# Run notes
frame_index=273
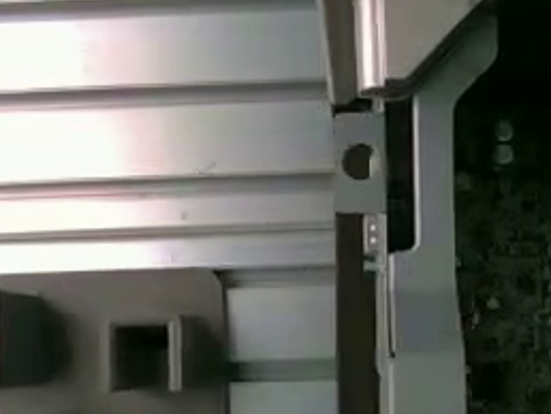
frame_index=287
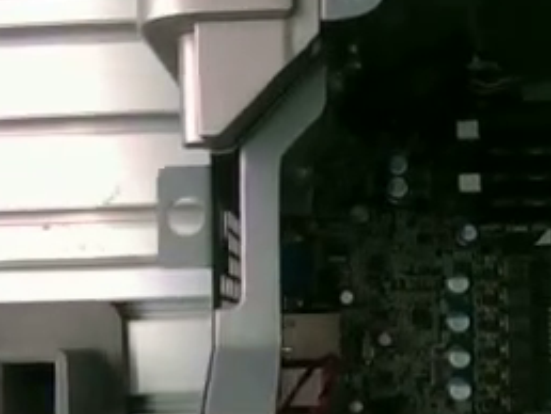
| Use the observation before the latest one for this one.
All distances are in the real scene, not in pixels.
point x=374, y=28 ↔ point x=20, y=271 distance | 22.4 centimetres. |
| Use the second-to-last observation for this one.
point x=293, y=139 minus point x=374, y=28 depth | 16.4 centimetres. |
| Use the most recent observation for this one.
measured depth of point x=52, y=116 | 37.5 centimetres. |
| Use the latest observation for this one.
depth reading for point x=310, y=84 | 20.7 centimetres. |
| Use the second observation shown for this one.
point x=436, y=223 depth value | 33.1 centimetres. |
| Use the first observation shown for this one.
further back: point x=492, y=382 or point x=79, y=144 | Point x=79, y=144. |
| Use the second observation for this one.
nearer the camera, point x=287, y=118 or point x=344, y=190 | Point x=287, y=118. |
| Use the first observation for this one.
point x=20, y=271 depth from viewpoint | 37.0 centimetres. |
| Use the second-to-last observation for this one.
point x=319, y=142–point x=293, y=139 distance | 1.1 centimetres. |
